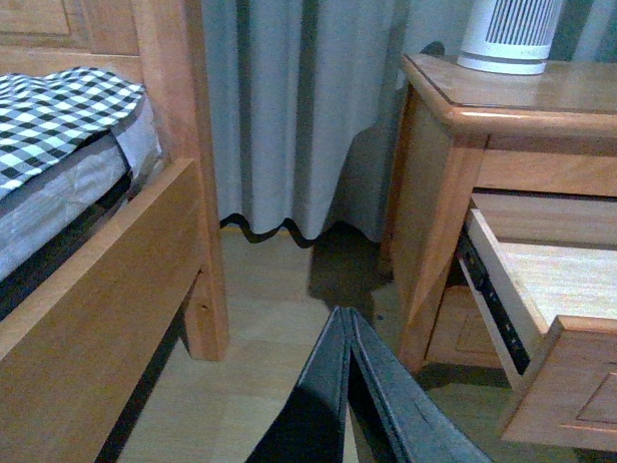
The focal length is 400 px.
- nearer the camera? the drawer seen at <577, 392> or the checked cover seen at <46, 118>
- I'd say the drawer.
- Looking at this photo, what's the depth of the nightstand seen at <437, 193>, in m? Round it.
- Looks like 0.46 metres.
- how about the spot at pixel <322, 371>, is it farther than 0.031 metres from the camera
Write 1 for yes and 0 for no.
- 1
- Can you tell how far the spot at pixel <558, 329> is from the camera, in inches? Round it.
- Estimated at 10 inches.
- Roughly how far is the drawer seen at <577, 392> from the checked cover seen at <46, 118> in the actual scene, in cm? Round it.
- They're about 45 centimetres apart.
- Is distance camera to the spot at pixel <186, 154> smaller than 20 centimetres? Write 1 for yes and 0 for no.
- 0
